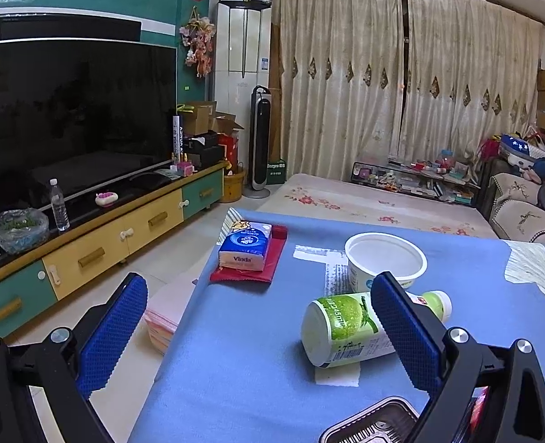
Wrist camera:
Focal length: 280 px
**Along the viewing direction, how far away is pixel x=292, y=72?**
2504 millimetres

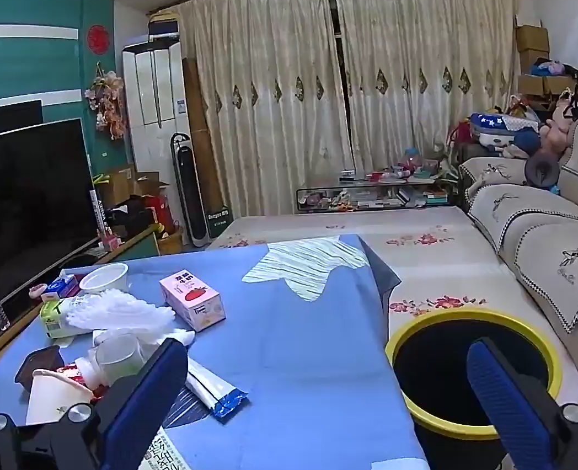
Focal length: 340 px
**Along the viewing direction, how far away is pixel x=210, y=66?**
2771 millimetres

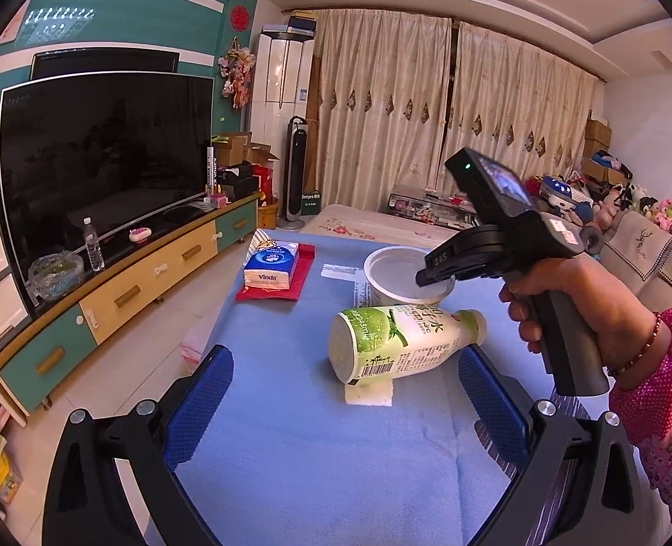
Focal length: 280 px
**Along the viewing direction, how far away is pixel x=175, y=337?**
1137 millimetres

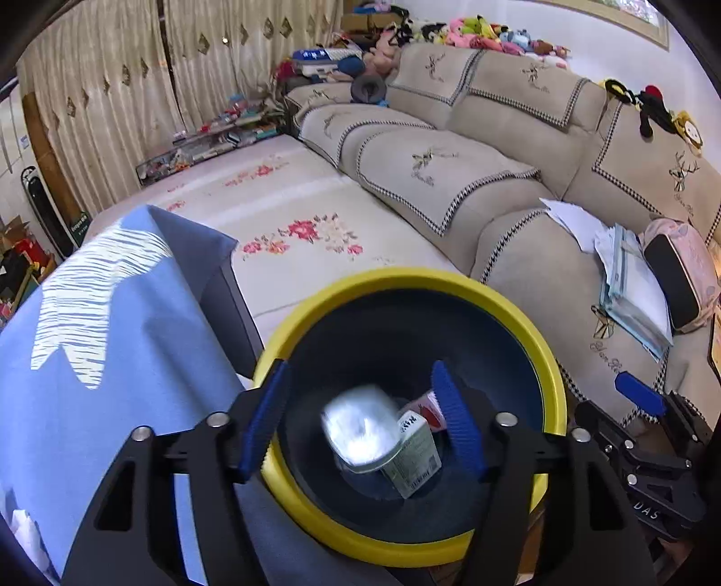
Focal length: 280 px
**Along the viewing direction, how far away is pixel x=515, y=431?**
65 millimetres

